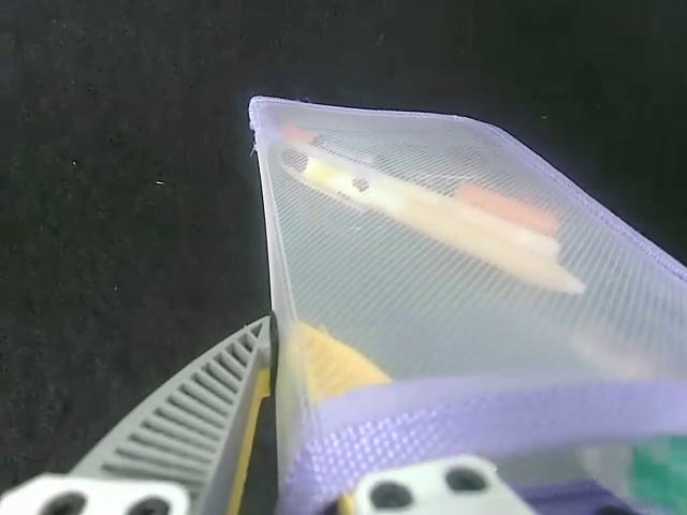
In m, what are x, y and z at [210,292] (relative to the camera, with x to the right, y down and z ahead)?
(-0.064, 0.022, 0.260)

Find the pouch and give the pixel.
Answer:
(429, 269)

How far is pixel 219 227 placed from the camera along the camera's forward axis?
257 mm

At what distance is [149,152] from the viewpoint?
0.251 m

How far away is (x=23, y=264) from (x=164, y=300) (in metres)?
0.072

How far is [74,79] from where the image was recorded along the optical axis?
0.251m

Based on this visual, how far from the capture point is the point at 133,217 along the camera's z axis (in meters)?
0.252

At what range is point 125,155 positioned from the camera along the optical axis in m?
0.252

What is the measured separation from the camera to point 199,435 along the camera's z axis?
0.087 m

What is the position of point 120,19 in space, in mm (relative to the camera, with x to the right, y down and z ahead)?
(-107, -117, 248)

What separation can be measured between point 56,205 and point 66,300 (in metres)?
0.049

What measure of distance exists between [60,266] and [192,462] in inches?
8.20

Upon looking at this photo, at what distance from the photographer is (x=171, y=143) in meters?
0.252

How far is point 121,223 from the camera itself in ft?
0.828

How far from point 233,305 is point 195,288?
0.022 meters
